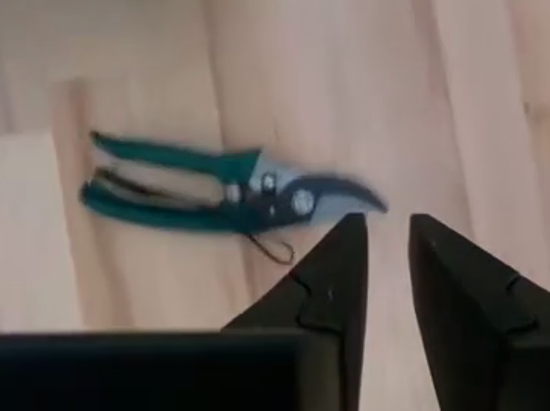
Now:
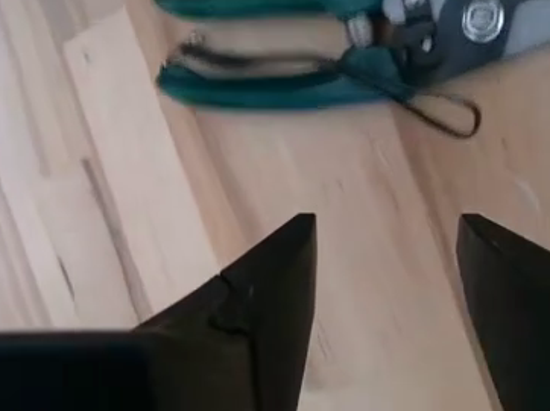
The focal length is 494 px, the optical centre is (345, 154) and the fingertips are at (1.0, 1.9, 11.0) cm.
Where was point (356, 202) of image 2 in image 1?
[205, 294]
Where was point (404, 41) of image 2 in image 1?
[258, 204]
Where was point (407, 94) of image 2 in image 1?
[254, 234]
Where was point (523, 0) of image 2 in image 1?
[324, 194]
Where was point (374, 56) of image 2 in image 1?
[239, 209]
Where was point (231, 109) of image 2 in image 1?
[130, 222]
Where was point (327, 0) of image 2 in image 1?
[219, 171]
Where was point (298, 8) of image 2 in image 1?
[198, 170]
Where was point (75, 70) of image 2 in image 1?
out of view
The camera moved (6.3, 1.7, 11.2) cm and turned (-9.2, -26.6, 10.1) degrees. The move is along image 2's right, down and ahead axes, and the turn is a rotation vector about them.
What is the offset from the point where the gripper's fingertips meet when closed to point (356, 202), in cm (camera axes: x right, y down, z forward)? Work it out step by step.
Match in image 1: (205, 294)
Lens distortion: small
Corrected for the turn = (205, 294) rotated by (9.2, 26.6, -10.1) degrees = (458, 211)
Shift in x = 458 − 356 = 102 px
Pixels from centre = 458 − 345 = 113 px
Depth = (focal length × move right − pixels from centre × move ahead) ÷ shift = (494 × 6.3 − 113 × 11.2) ÷ 102 = (3112.2 − 1265.6) ÷ 102 = 1846.6 ÷ 102 = 18.1 cm
Right of the camera = (x − centre x) × depth ÷ focal length = (356 − 345) × 18.1 ÷ 494 = 0.4 cm
Down from the camera = (y − centre y) × depth ÷ focal length = (202 − 154) × 18.1 ÷ 494 = 1.8 cm
From the fingertips = (right, down, depth) − fingertips = (0.4, 1.8, 18.1) − (1.0, 1.9, 11.0) = (-0.6, -0.1, 7.1) cm
Between the fingers? no
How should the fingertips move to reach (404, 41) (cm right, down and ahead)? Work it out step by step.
Match in image 1: (258, 204)
Lens distortion: small
Corrected for the turn = (258, 204) rotated by (9.2, 26.6, -10.1) degrees = (495, 118)
Shift in x = 495 − 404 = 91 px
Pixels from centre = 495 − 345 = 150 px
Depth = (focal length × move right − pixels from centre × move ahead) ÷ shift = (494 × 6.3 − 150 × 11.2) ÷ 91 = (3112.2 − 1680) ÷ 91 = 1432.2 ÷ 91 = 15.7 cm
Right of the camera = (x − centre x) × depth ÷ focal length = (404 − 345) × 15.7 ÷ 494 = 1.9 cm
Down from the camera = (y − centre y) × depth ÷ focal length = (41 − 154) × 15.7 ÷ 494 = -3.6 cm
From the fingertips = (right, down, depth) − fingertips = (1.9, -3.6, 15.7) − (1.0, 1.9, 11.0) = (0.9, -5.5, 4.7) cm
Between the fingers? no
